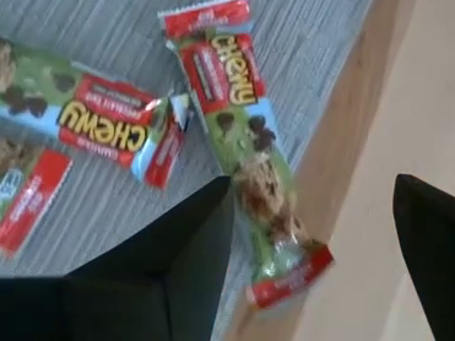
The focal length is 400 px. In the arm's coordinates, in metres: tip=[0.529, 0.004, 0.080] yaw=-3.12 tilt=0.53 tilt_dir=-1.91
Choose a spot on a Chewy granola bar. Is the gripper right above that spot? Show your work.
Chewy granola bar: at (245, 135)
Going straight down, the gripper lands at: (268, 185)
Error right in the picture ≈ -0.011 m
Error up in the picture ≈ 0.022 m
Picture right, in the arm's axes = (cos(yaw), sin(yaw)) = (cos(-3.12), sin(-3.12)) = (-1.000, -0.022)
Picture up, in the arm's axes = (-sin(yaw), cos(yaw)) = (0.022, -1.000)
Move = error right · picture right + error up · picture up = -0.011 · (-1.000, -0.022) + 0.022 · (0.022, -1.000) = (0.011, -0.022) m
New position = tip + move = (0.529, 0.004) + (0.011, -0.022) = (0.540, -0.018) m
Distance to move = √(0.011² + (-0.022)²) = 0.025 m
Lined up (within 0.02 m)? 0.025 ≥ 0.02, so no
